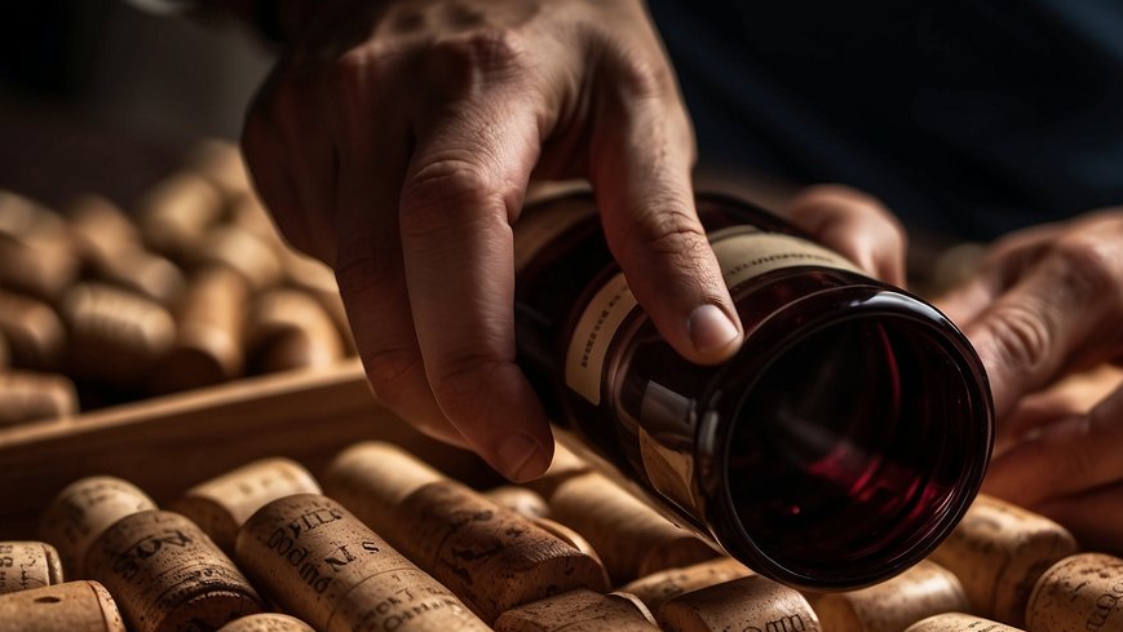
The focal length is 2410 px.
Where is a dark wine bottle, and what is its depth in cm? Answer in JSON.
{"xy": [774, 414], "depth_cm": 61.6}
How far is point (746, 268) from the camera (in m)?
0.55
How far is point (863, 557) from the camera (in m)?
0.57
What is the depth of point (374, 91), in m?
0.61
